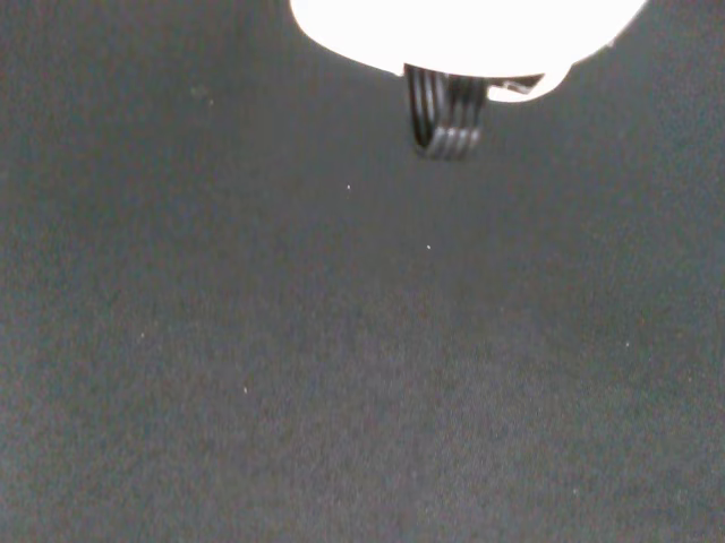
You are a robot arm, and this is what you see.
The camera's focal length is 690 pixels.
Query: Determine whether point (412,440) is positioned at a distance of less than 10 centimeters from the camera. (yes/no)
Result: no
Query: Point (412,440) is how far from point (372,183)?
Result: roughly 9.4 centimeters
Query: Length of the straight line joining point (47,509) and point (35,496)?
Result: roughly 0.7 centimeters
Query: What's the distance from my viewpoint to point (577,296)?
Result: roughly 24.3 centimeters
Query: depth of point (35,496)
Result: roughly 26.0 centimeters
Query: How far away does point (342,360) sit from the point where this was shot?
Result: roughly 25.1 centimeters
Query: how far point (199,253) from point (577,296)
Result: roughly 13.6 centimeters
